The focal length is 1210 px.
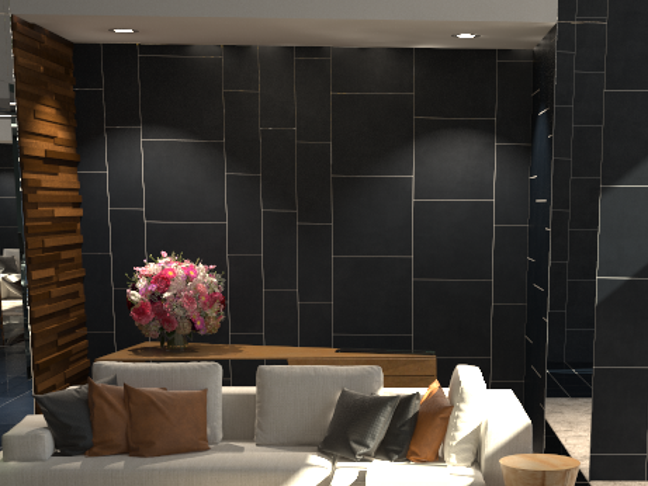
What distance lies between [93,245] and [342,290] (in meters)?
1.80

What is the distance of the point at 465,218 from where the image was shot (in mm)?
8823

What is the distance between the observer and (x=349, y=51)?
883 centimetres

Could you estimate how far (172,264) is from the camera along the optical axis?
27.0 ft

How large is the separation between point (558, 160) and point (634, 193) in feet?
1.67

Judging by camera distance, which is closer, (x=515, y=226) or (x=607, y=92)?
(x=607, y=92)

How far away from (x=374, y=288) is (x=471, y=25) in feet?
6.83

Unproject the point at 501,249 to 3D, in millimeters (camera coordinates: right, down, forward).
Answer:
(1278, 45, 8814)

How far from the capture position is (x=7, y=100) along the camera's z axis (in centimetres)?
768

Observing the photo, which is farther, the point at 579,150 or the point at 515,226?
the point at 515,226

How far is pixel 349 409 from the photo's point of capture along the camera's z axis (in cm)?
642

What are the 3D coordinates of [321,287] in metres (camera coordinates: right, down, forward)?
(-0.02, 0.33, 8.90)

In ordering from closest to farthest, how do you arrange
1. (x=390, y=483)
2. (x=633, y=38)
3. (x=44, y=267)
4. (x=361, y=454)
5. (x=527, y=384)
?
1. (x=390, y=483)
2. (x=361, y=454)
3. (x=633, y=38)
4. (x=44, y=267)
5. (x=527, y=384)

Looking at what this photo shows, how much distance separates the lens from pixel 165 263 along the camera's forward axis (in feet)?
27.1

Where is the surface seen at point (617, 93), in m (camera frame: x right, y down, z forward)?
(1.77, -0.89, 7.46)

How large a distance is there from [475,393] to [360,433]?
0.65m

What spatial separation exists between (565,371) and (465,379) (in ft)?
5.37

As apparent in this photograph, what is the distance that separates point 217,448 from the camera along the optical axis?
6.58m

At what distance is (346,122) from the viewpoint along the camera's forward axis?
8.85 m

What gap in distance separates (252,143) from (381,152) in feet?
2.99

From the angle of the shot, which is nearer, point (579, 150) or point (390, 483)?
point (390, 483)

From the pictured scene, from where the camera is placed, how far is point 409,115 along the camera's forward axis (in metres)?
8.83

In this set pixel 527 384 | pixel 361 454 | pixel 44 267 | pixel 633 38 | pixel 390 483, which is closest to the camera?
pixel 390 483
